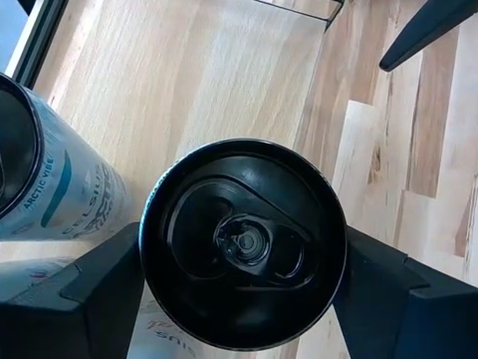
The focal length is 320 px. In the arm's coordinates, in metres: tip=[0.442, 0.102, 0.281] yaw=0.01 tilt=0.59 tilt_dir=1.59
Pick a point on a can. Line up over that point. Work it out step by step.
Can: at (242, 224)
Where the gripper would land: (227, 238)
Gap right in the picture ~ 0.003 m
Gap up in the picture ~ 0.002 m
Picture right, in the arm's axes = (cos(yaw), sin(yaw)) = (cos(0.01), sin(0.01)) = (1.000, 0.010)
Picture up, in the arm's axes = (-sin(yaw), cos(yaw)) = (-0.010, 1.000)
Move = gap right * picture right + gap up * picture up = 0.003 * (1.000, 0.010) + 0.002 * (-0.010, 1.000) = (0.003, 0.002) m
Target = tip + move = (0.442, 0.102) + (0.003, 0.002) = (0.445, 0.104) m
Distance to move = sqrt(0.003**2 + 0.002**2) = 0.004 m
Lined up to begin with (within 0.02 m)? 0.004 < 0.02, so yes
